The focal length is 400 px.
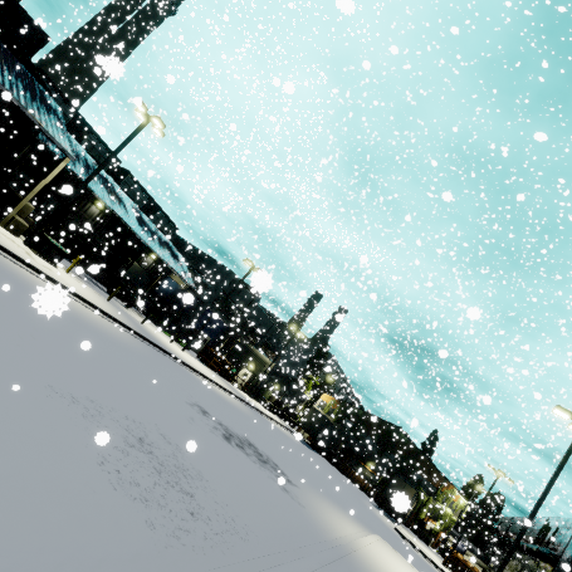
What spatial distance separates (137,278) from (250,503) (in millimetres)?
40357

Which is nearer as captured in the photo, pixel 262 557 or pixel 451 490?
pixel 262 557

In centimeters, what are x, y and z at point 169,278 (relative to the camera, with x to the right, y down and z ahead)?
(-1477, -91, 4955)

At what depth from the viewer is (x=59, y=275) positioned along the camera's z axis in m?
19.9

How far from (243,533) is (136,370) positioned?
8365 mm

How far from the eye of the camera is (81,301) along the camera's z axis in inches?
757

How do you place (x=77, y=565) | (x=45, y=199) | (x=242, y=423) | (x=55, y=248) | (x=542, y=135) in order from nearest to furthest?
(x=77, y=565) → (x=542, y=135) → (x=55, y=248) → (x=242, y=423) → (x=45, y=199)

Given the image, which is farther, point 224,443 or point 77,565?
point 224,443

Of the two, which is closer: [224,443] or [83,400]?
[83,400]

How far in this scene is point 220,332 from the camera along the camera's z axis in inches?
2020

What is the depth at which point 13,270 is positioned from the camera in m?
14.3

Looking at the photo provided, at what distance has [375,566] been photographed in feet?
46.1

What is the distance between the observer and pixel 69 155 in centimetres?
2312

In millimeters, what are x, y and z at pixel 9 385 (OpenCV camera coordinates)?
(-4581, 1643, 6403)

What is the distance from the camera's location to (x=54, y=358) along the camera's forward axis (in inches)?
362

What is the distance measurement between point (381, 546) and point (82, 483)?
18457mm

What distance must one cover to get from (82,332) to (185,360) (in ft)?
53.2

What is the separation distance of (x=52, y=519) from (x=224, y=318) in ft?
153

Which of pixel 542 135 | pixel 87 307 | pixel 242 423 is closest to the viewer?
pixel 542 135

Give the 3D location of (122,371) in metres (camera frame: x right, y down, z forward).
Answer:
(-5.48, 2.85, 13.11)

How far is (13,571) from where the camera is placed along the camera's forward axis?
3428 millimetres

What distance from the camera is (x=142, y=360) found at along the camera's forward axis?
17.9 m

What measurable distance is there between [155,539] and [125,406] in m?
4.92
